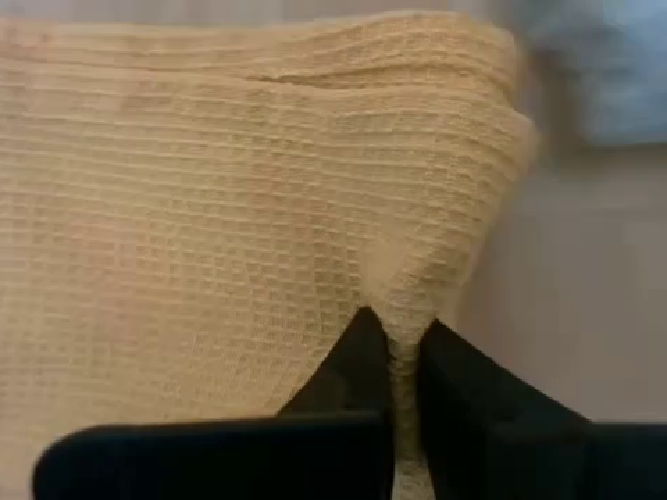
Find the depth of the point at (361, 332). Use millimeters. ~89 mm
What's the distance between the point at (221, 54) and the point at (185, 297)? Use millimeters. ~71 mm
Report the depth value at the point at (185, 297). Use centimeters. ~13.4 cm
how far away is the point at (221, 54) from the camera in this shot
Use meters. ~0.130 m
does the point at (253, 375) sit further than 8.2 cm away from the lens yep
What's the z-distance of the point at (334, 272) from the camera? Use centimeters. ~11.6 cm
